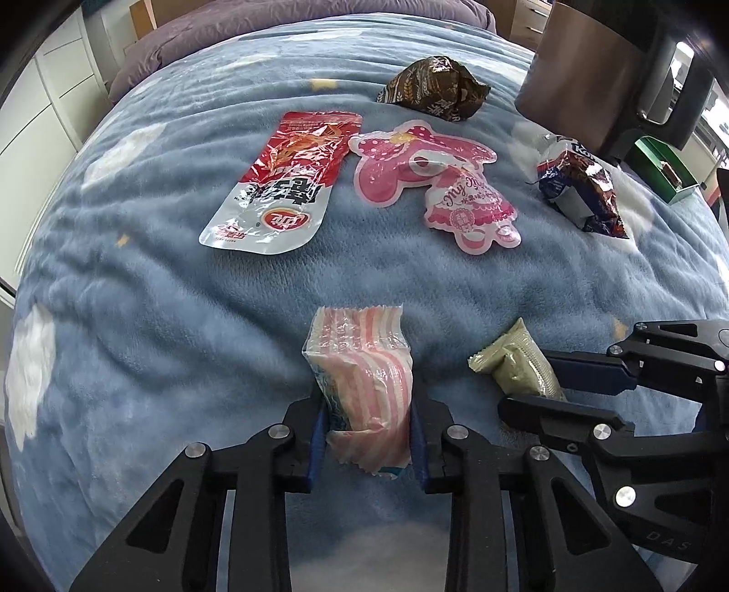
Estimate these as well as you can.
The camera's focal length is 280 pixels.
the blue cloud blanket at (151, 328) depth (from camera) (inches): 4.4
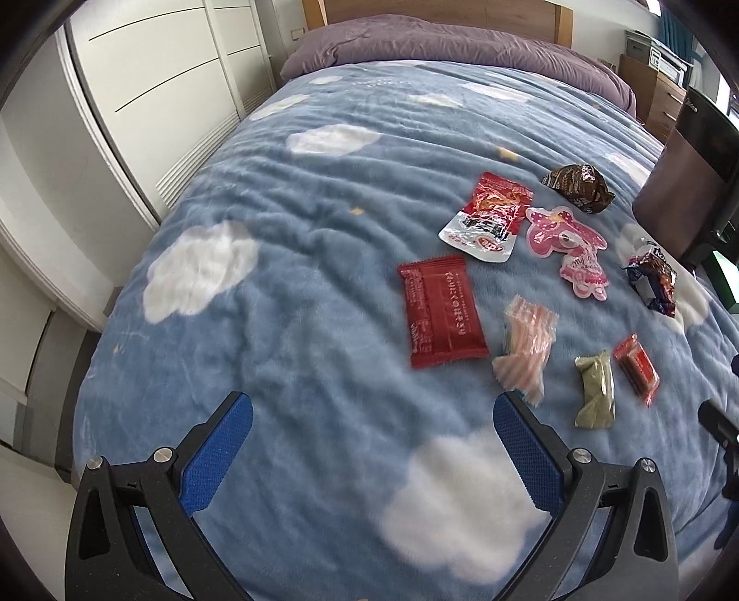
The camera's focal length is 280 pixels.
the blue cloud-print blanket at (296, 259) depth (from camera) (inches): 10.1
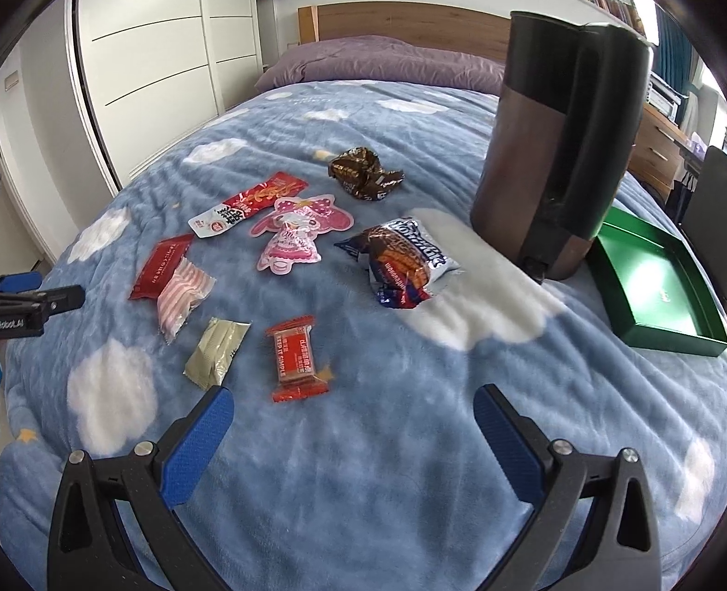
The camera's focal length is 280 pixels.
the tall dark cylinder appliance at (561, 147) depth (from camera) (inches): 5.8
